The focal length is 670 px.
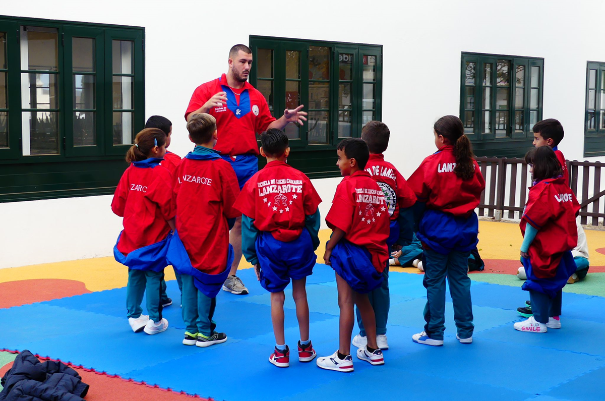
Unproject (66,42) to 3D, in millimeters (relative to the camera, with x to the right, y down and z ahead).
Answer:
(-2503, -1676, 7125)

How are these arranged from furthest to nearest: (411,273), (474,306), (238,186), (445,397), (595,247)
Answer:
(595,247) → (411,273) → (474,306) → (238,186) → (445,397)

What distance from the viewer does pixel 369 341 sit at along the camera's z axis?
13.5 feet

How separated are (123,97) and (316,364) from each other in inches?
186

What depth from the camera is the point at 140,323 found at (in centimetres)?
478

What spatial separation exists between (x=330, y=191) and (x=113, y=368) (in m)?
6.04

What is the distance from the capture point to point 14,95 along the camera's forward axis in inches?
269

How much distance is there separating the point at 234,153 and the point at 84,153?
2.36 m

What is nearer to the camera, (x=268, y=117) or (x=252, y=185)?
(x=252, y=185)

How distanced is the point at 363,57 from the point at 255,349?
21.5 ft

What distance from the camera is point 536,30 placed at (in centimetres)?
1271

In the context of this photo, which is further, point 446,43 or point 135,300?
point 446,43

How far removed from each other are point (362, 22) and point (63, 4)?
4481 millimetres

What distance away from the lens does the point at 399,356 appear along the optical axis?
4.25 m

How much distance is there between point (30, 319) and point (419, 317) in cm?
298

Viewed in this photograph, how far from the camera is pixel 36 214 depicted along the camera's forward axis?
704 centimetres

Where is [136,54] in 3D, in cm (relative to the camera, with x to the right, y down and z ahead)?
(-188, -166, 764)

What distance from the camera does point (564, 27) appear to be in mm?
13250

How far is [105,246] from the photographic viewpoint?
7.60 m

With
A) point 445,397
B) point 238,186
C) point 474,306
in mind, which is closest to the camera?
point 445,397

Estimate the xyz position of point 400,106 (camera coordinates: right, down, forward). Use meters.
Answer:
(1.55, -1.49, 10.59)

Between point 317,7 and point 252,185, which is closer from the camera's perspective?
point 252,185

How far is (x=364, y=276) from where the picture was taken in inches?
154
